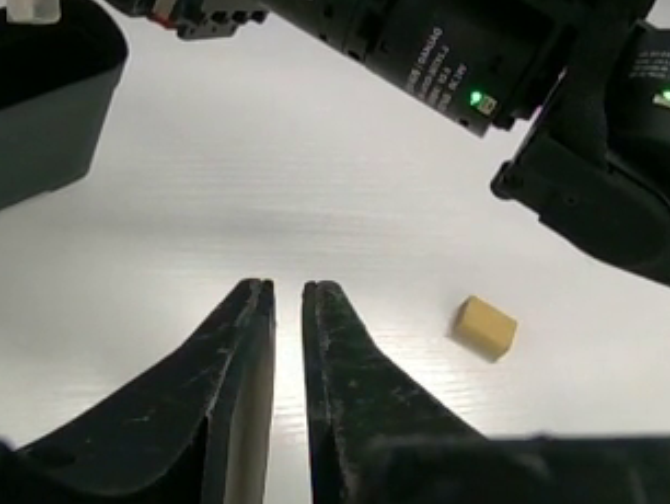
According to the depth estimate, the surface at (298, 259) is 48.1cm from the camera.
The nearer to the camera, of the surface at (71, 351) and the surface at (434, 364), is the surface at (71, 351).
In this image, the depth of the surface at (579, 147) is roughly 25.8cm.
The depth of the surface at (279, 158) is 51.0cm.
